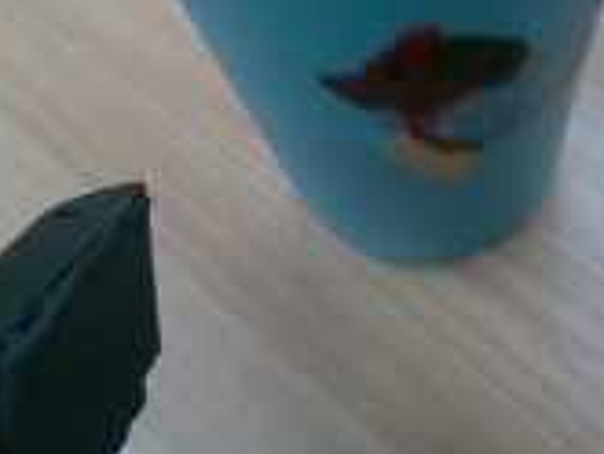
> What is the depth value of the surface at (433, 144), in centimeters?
12.3 centimeters
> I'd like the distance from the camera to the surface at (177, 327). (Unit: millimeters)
175 millimeters
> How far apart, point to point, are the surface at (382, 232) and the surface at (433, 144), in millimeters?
38 millimeters
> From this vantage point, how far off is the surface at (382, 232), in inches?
6.2 inches
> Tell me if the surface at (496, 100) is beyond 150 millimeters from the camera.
no
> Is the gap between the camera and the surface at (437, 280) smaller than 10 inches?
yes
